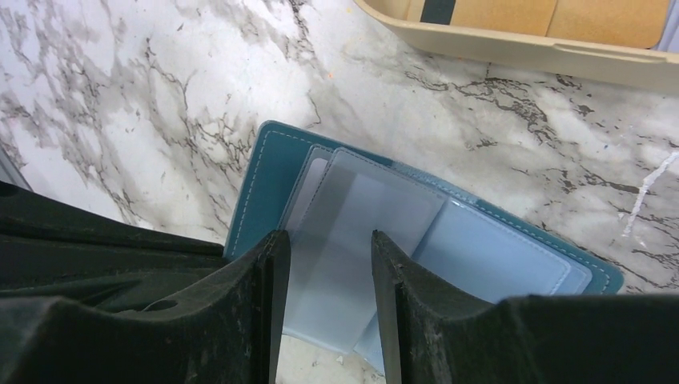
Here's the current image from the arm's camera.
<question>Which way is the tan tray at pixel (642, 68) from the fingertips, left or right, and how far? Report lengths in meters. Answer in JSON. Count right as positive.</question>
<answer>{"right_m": 0.087}</answer>
